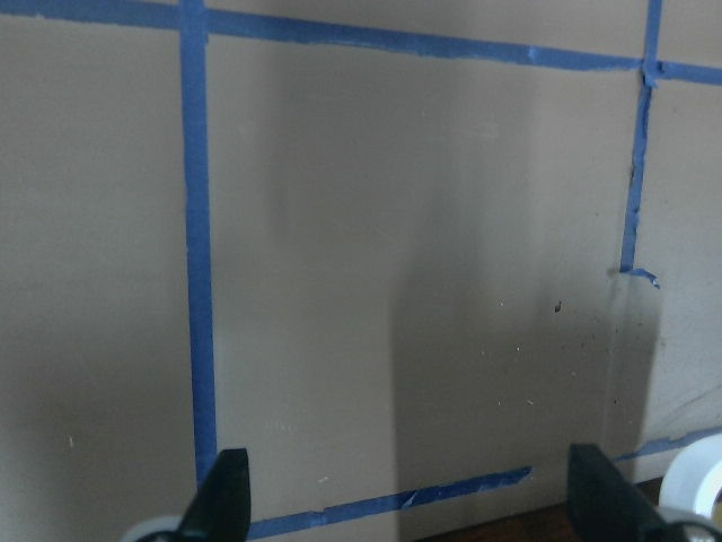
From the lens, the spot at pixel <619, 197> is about 30 centimetres away.
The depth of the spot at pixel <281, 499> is 26 centimetres.
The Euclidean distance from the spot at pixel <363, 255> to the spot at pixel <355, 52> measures 9 centimetres.
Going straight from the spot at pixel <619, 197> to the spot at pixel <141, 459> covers 28 centimetres.
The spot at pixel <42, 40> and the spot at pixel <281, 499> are 23 centimetres apart.
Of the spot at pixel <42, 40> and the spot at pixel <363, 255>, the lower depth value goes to the spot at pixel <42, 40>.
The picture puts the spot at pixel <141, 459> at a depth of 23 centimetres.
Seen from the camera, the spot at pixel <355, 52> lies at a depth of 23 centimetres.
